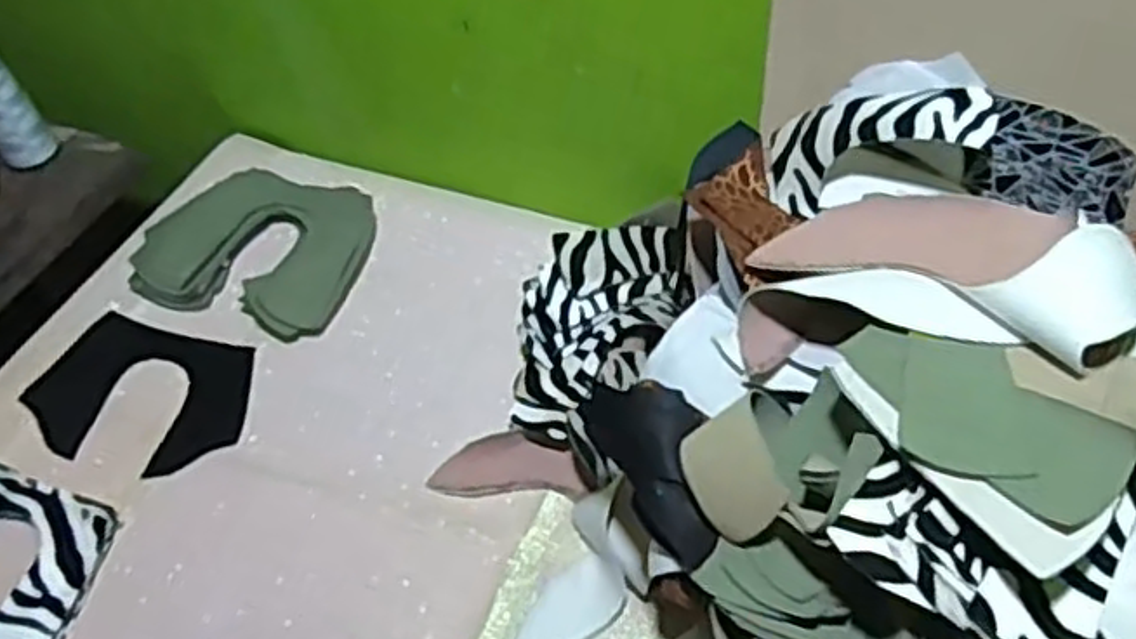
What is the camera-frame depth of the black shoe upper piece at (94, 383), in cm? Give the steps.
Edge pixels: (27, 386), (237, 441)
Real size across the line of sight ≈ 15.7 cm
Size in the image = √((237 - 27)² + (441 - 386)²) = 217 px
Focal length ≈ 1050 px
Distance = focal length × real size / size in the image = 1050 × 15.7 / 217 = 76.0 cm
